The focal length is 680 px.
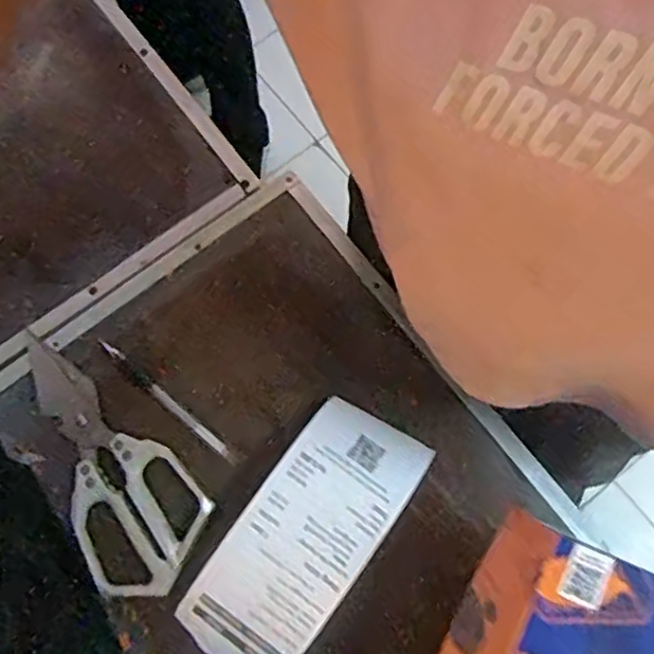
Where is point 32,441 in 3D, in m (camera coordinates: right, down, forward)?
(-0.205, 0.079, 0.490)

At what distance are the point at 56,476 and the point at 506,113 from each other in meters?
0.402

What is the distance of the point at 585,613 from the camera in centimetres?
32.3

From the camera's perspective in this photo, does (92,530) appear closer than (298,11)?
No

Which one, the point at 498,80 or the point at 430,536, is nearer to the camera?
the point at 498,80

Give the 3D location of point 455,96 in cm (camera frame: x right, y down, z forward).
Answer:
(4.1, -7.3, 21.0)

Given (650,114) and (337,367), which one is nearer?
(650,114)

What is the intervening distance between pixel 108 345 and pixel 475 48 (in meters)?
0.381

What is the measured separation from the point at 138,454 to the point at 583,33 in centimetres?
39.5

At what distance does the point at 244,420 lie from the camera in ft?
1.604

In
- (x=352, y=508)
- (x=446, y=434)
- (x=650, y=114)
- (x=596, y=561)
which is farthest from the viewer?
(x=446, y=434)

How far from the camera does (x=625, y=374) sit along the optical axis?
30.6 centimetres

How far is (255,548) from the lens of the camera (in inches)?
17.07

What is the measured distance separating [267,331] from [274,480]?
11.9 cm

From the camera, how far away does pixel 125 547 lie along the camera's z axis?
464mm

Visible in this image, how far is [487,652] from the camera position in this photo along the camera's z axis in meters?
0.331

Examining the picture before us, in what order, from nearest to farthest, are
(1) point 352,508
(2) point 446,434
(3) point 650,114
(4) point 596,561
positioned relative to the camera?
1. (3) point 650,114
2. (4) point 596,561
3. (1) point 352,508
4. (2) point 446,434

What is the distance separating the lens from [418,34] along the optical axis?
205 mm

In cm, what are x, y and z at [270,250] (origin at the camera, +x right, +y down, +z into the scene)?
(-4.3, -5.9, 51.9)

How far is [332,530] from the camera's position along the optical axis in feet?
1.407

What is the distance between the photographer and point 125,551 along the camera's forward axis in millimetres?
464

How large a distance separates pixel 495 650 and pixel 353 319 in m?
0.247

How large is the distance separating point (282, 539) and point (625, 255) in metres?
0.288
